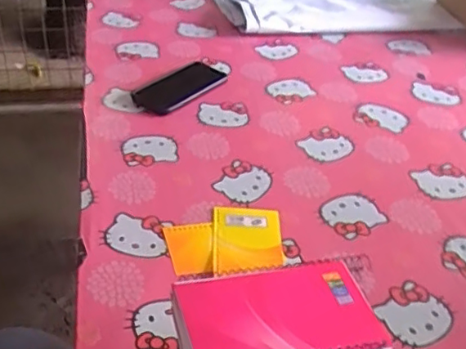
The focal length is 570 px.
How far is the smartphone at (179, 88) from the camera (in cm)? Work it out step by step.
Edges: (139, 108), (217, 69)
Physical size parallel to the image plane: about 14.2 cm
Size in pixels = sqrt((217 - 139)^2 + (108 - 69)^2) = 87 px
Depth = focal length * physical size / size in pixels = 570 * 14.2 / 87 = 93.0 cm
